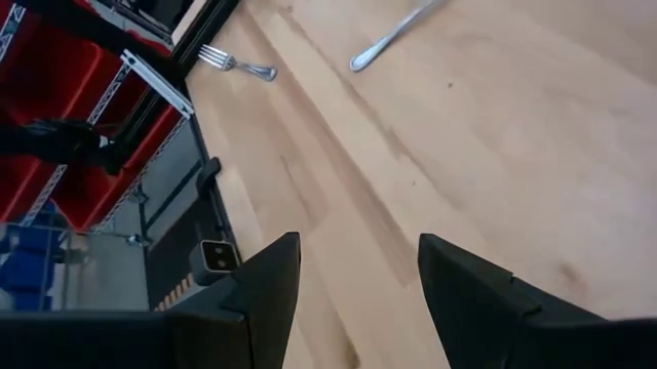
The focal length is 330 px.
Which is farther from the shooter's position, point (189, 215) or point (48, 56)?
point (189, 215)

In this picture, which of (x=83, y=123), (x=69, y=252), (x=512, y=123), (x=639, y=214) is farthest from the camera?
(x=69, y=252)

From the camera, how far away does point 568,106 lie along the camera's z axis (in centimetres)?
23.1

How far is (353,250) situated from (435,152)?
4.51 inches

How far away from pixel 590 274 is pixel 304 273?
0.232 meters

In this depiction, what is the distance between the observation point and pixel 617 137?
0.209 m

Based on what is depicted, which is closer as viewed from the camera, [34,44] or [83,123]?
[83,123]

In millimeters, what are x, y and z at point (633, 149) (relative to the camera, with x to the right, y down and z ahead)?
(188, -23, 203)

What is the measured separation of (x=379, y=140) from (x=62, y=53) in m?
1.644

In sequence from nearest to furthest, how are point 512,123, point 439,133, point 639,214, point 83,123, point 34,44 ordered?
point 639,214, point 512,123, point 439,133, point 83,123, point 34,44

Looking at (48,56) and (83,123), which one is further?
(48,56)

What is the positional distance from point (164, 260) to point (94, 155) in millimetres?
1625

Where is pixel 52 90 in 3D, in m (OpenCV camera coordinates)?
(-1.218, -0.421, 1.442)

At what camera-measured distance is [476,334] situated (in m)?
0.072

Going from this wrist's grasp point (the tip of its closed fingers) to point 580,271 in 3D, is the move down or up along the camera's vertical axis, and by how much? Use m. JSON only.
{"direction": "down", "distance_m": 0.034}

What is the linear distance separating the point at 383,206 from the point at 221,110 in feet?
1.131

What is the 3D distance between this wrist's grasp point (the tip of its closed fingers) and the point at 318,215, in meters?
0.236

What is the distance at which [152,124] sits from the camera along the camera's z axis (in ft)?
2.267

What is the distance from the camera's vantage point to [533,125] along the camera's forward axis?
24.2 cm

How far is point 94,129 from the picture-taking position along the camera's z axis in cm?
66.8

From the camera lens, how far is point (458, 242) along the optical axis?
0.827ft

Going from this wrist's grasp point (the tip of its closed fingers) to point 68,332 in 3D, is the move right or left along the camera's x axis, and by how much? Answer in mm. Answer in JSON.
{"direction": "left", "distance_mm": 38}

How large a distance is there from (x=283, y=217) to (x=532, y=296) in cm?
32.3

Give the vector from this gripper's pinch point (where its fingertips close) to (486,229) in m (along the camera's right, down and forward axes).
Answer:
(0.104, 0.013, 0.134)

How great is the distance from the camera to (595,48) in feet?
0.755

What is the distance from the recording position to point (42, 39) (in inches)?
50.50

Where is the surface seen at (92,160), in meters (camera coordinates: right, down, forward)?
(-0.493, -0.054, 0.683)
